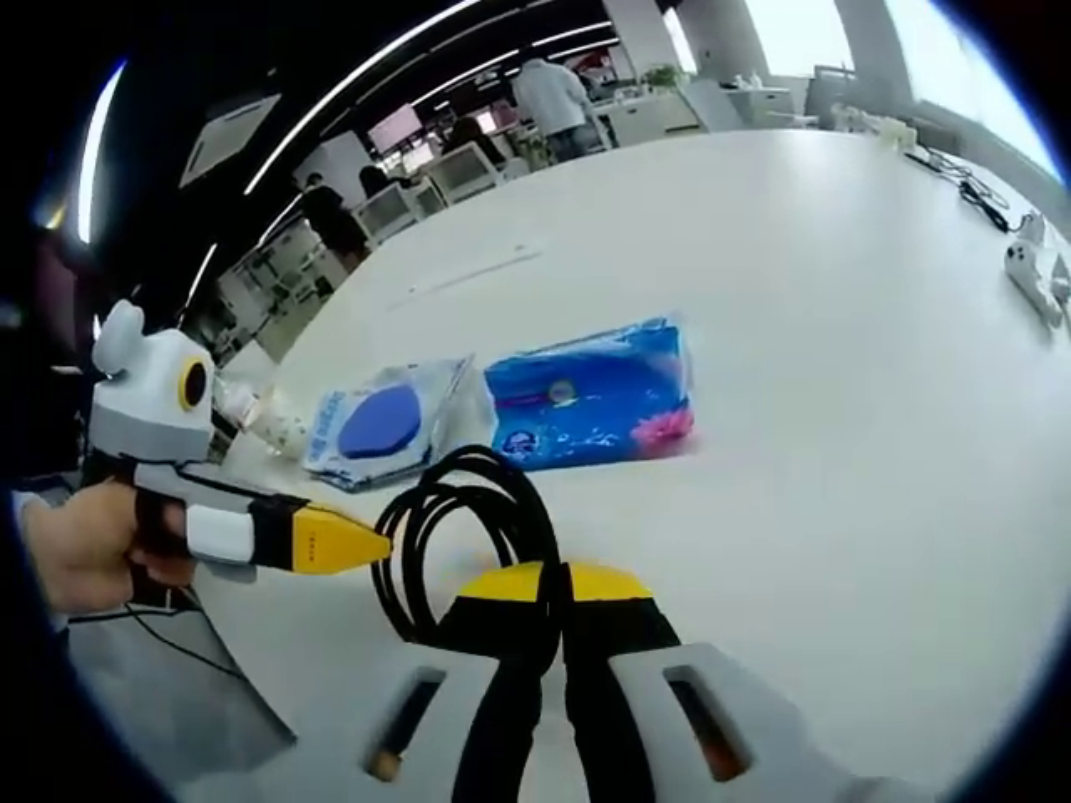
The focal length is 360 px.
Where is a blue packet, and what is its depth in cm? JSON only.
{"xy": [593, 400], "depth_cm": 22.2}
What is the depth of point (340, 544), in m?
0.12
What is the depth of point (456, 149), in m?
1.90
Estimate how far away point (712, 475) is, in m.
0.17
